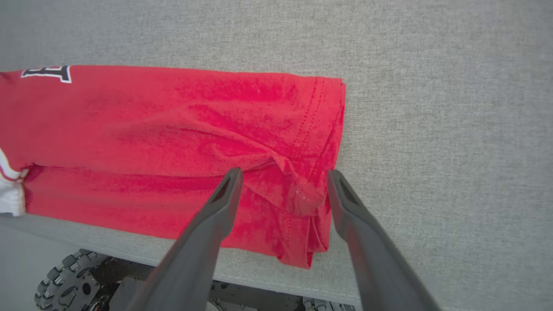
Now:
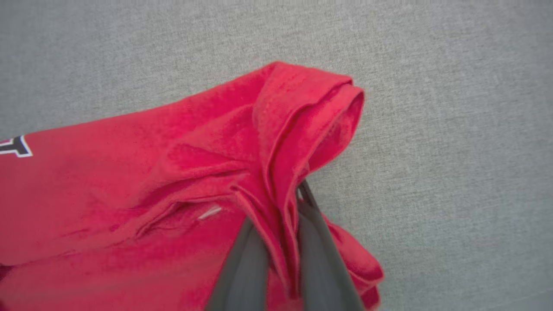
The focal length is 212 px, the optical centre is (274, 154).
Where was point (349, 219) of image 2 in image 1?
[454, 196]
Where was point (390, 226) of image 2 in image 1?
[492, 212]
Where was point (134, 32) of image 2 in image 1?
out of view
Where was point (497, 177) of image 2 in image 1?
out of view
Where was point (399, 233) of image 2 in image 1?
[498, 220]
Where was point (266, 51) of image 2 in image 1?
[407, 18]
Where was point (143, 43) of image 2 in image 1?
out of view
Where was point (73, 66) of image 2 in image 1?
[207, 0]
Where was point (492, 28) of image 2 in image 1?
out of view
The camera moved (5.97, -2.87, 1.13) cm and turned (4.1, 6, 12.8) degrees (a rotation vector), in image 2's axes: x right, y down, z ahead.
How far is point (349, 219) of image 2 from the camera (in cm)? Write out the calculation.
In image 1: (454, 196)
Lens distortion: small
Corrected for the turn = (454, 196) rotated by (-4.1, -6, -12.8) degrees = (426, 172)
Disparity in x = 426 − 349 = 77 px
Pixels from centre = 426 − 274 = 152 px
Depth = (focal length × move right − pixels from centre × move ahead) / disparity = (212 × 5.97 − 152 × 1.13) / 77 = (1265.64 − 171.76) / 77 = 1093.88 / 77 = 14.2 cm
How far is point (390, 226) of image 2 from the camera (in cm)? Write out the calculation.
In image 1: (492, 212)
Lens distortion: too large to triangulate
Depth ≈ 13.1 cm
